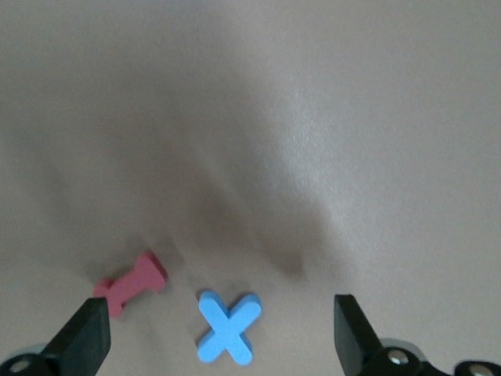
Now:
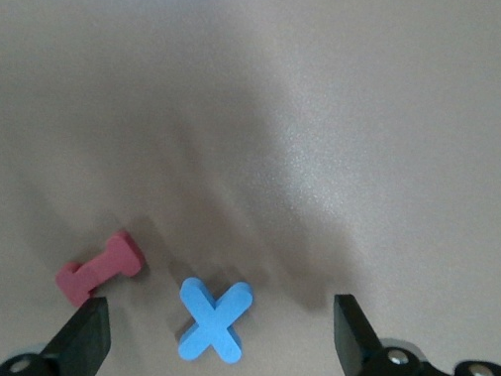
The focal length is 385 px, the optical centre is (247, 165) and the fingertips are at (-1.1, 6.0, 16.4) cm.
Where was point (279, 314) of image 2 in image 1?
[284, 321]
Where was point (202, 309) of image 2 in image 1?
[218, 318]
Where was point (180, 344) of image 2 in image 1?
[199, 349]
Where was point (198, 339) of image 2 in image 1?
[214, 344]
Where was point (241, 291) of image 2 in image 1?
[251, 302]
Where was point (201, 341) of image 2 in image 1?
[217, 346]
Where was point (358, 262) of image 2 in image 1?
[355, 259]
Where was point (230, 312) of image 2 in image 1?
[242, 321]
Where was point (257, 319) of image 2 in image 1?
[266, 327]
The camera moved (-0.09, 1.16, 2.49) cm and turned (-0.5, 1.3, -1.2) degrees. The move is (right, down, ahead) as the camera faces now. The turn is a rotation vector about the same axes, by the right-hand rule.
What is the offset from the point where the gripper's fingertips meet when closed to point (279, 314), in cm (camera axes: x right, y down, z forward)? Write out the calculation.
In image 1: (284, 321)
Lens distortion: small
Without the rotation = (284, 321) rotated by (0.5, -1.3, 1.2) degrees = (272, 317)
Parallax in x = 272 - 279 = -7 px, too small to triangulate
Depth: about 16.1 cm
Right of the camera = (x - centre x) * depth / focal length = (279 - 247) * 16.1 / 385 = 1.3 cm
Down from the camera = (y - centre y) * depth / focal length = (314 - 165) * 16.1 / 385 = 6.2 cm
From the fingertips = (right, down, depth) - fingertips = (1.3, 6.2, 16.1) - (-1.1, 6.0, 16.4) = (2.4, 0.2, -0.3) cm
Would the fingertips close on that exact spot? maybe
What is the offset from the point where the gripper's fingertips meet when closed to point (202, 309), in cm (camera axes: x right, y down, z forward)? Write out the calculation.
In image 1: (218, 318)
Lens distortion: small
Without the rotation = (218, 318) rotated by (0.5, -1.3, 1.2) degrees = (206, 314)
Parallax in y = 314 - 309 = 5 px, too small to triangulate
Depth: about 15.1 cm
Right of the camera = (x - centre x) * depth / focal length = (202 - 247) * 15.1 / 385 = -1.8 cm
Down from the camera = (y - centre y) * depth / focal length = (309 - 165) * 15.1 / 385 = 5.6 cm
From the fingertips = (right, down, depth) - fingertips = (-1.8, 5.6, 15.1) - (-1.1, 6.0, 16.4) = (-0.7, -0.4, -1.3) cm
Would the fingertips close on that exact spot? yes
